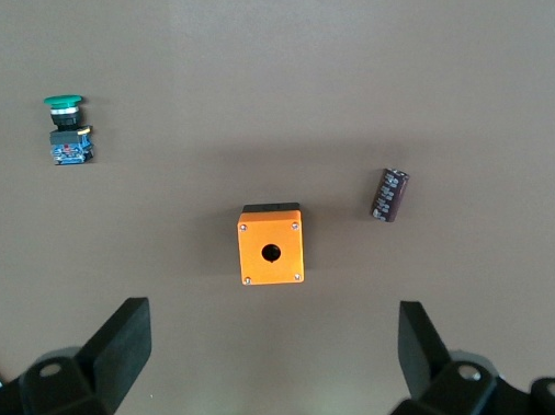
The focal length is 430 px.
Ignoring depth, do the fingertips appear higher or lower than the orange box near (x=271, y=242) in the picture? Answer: In the picture, the fingertips appear lower than the orange box near (x=271, y=242).
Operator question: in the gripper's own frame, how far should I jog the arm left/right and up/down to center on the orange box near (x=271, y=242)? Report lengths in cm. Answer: Move the gripper 2.6cm to the left and 7.5cm down.
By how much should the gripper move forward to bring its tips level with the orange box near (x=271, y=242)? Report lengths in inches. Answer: Approximately 12.4in.
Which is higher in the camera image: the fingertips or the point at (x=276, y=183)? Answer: In the camera image, the point at (x=276, y=183) appears higher than the fingertips.
